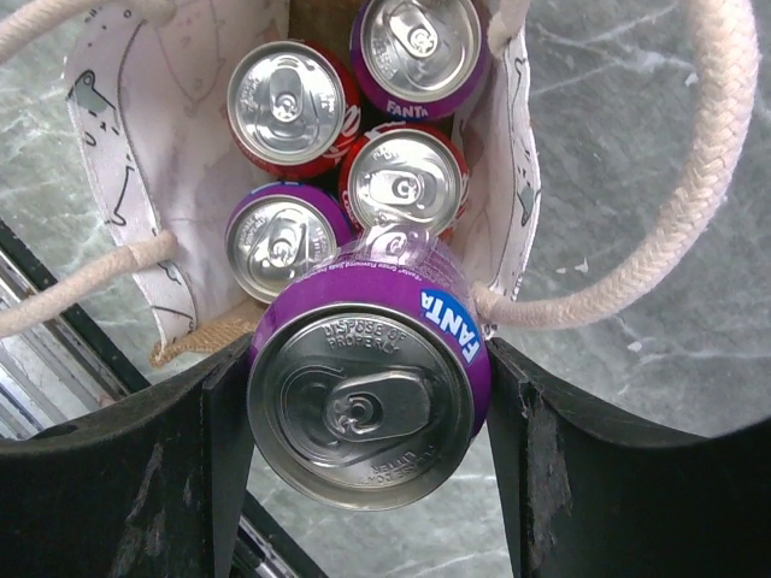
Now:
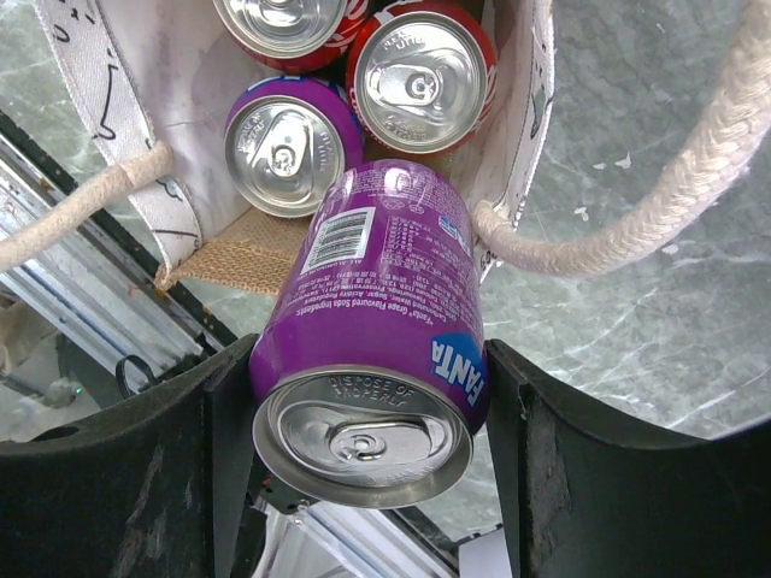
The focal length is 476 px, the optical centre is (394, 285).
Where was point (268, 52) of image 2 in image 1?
[271, 159]
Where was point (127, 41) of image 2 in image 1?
[144, 150]
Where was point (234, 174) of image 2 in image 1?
[233, 264]
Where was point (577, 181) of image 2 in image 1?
[543, 284]
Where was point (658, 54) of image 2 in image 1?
[598, 177]
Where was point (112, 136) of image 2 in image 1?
[123, 223]
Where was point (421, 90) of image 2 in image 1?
[405, 192]
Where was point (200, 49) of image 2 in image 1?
[208, 164]
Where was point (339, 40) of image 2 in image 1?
[334, 152]
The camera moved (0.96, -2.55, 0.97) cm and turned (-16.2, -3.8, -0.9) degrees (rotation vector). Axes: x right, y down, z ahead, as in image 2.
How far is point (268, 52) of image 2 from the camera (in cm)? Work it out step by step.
Match in image 1: (271, 159)
Lens distortion: small
With the camera's turn undone = (271, 159) rotated by (16.2, 3.8, 0.9) degrees = (294, 0)
Disparity in y = 0 - 52 = -52 px
Pixels from centre = 0 - 285 = -285 px
Depth = (focal length * move down - pixels from centre * move ahead) / disparity = (476 * (-2.55) - (-285) * 0.97) / (-52) = (-1213.8 - (-276.45)) / (-52) = -937.35 / (-52) = 18.0 cm
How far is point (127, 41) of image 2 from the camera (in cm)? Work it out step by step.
Match in image 1: (144, 150)
Lens distortion: small
With the camera's turn undone = (144, 150) rotated by (16.2, 3.8, 0.9) degrees = (157, -9)
Disparity in y = -9 - 41 = -50 px
Pixels from centre = -9 - 285 = -294 px
Depth = (focal length * move down - pixels from centre * move ahead) / disparity = (476 * (-2.55) - (-294) * 0.97) / (-50) = (-1213.8 - (-285.18)) / (-50) = -928.62 / (-50) = 18.6 cm
